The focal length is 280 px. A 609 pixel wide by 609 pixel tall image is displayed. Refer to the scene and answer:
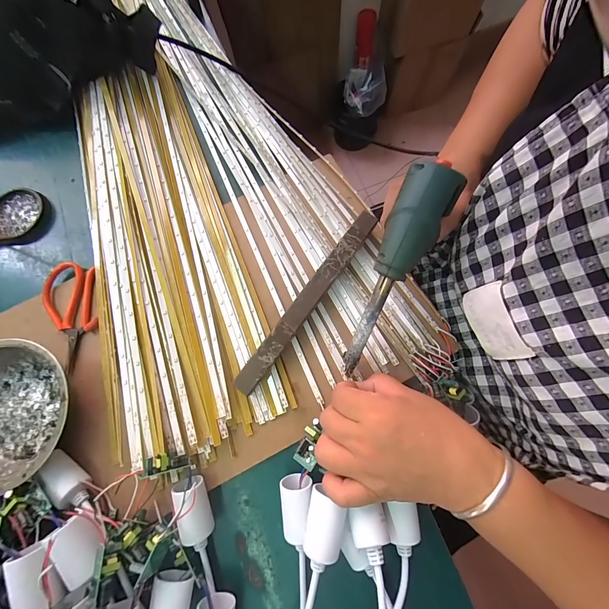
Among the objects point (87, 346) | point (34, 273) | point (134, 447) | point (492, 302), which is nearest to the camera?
point (492, 302)

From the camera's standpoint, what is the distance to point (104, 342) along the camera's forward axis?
11.20 inches

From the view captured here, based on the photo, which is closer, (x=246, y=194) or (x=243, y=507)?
(x=243, y=507)

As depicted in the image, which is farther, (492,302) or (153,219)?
(153,219)

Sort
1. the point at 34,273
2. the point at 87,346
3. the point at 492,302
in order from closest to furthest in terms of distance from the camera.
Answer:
the point at 492,302
the point at 87,346
the point at 34,273

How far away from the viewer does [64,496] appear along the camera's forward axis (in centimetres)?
23.7

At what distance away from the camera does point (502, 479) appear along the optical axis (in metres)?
0.183

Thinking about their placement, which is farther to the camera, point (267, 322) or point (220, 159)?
point (220, 159)

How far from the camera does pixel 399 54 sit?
837 millimetres

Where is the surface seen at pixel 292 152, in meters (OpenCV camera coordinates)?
(-0.014, -0.179, 0.328)

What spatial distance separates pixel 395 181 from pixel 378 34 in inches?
17.16

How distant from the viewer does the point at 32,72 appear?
12.48 inches

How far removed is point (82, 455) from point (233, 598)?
0.183m

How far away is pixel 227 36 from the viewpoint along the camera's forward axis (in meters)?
0.766

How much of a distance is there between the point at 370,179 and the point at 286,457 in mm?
1061

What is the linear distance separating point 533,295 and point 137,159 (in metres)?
0.414

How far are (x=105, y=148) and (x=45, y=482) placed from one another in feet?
1.130

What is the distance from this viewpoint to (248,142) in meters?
0.335

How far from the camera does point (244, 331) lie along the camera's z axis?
0.941 feet

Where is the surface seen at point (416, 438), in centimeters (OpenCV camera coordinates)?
(7.7, 9.2, 19.1)

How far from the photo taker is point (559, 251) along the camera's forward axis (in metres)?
0.174

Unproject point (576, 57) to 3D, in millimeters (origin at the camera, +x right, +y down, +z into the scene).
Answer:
(177, -161, 182)

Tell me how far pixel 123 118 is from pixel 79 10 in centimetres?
10.3
